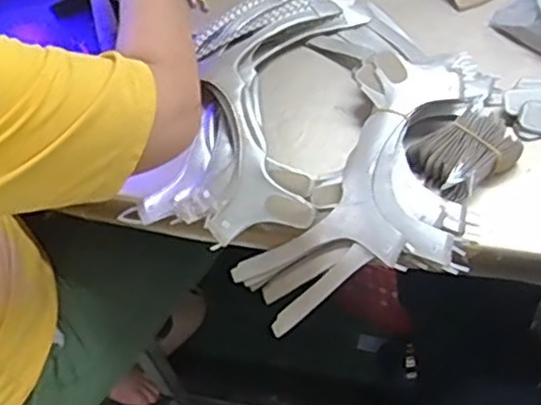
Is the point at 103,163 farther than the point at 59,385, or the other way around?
the point at 59,385

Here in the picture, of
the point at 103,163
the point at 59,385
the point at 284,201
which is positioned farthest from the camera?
the point at 59,385

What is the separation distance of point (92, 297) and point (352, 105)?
69.8 centimetres

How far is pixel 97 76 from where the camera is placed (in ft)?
1.761

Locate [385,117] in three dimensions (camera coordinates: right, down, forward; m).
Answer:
(0.107, -0.080, 0.643)

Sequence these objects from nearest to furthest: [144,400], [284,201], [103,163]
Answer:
[103,163]
[284,201]
[144,400]

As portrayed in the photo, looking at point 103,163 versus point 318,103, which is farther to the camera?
point 318,103

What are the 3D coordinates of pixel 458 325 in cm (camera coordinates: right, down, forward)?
(24.4, 16.0, 88.6)

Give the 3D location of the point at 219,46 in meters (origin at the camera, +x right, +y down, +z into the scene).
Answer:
(-0.053, -0.162, 0.732)

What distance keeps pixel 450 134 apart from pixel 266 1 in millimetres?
271

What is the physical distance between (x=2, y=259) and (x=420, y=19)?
50.0cm

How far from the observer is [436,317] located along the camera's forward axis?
901 mm

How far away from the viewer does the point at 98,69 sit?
541mm

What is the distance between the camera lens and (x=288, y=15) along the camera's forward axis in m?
0.752

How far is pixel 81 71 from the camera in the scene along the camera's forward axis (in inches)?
20.98

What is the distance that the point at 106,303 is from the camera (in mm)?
1230

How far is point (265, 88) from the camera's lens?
0.737 meters

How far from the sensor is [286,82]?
0.734 m

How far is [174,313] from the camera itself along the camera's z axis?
1.296m

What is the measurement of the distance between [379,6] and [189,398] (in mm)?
778

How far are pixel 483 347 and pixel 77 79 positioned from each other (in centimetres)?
59.9

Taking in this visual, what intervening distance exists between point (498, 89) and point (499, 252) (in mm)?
182
